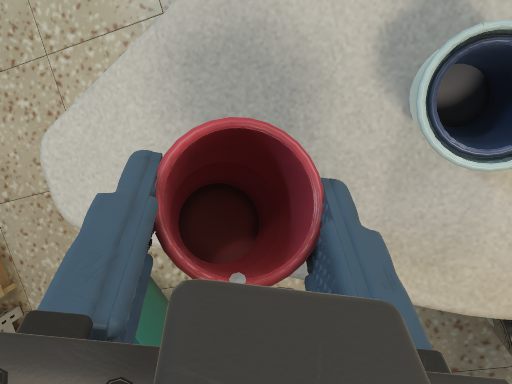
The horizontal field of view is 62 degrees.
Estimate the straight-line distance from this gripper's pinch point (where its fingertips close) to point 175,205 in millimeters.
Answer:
45

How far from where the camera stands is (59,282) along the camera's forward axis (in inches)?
3.55

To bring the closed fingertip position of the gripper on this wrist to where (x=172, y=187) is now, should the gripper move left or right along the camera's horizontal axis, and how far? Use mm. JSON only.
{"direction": "left", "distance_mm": 25}

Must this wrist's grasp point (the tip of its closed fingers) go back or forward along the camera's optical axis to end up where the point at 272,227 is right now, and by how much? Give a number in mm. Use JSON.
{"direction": "forward", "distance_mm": 38}

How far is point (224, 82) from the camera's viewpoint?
1.046ft

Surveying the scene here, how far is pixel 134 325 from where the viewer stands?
0.372 ft

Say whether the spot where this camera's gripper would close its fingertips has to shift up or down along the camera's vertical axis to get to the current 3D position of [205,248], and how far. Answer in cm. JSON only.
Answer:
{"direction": "down", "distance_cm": 2.6}

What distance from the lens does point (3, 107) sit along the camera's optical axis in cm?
137.9

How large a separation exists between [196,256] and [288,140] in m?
0.09

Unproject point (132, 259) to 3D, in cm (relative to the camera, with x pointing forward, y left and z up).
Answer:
(10.1, 2.9, -1.6)

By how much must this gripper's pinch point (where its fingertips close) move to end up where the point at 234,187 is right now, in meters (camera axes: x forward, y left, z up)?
(0.061, 0.004, 0.004)

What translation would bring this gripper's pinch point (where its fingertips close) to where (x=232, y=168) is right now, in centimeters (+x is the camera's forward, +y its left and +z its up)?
(3.7, 0.4, 1.3)

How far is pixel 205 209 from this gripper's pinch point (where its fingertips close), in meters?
0.06

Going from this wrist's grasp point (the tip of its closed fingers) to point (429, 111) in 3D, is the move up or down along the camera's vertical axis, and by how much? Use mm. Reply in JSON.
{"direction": "up", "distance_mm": 42}

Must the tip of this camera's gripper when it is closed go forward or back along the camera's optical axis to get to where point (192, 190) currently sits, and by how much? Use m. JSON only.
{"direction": "forward", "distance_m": 0.052}

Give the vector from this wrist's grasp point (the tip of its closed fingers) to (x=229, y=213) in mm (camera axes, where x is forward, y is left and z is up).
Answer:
(58, 6, -9)

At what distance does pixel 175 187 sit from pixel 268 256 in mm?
47

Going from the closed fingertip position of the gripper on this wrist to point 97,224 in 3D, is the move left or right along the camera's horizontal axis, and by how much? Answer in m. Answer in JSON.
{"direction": "left", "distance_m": 0.033}

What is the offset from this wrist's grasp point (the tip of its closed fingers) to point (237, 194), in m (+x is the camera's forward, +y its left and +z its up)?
(0.060, 0.002, 0.001)

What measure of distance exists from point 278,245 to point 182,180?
0.05m
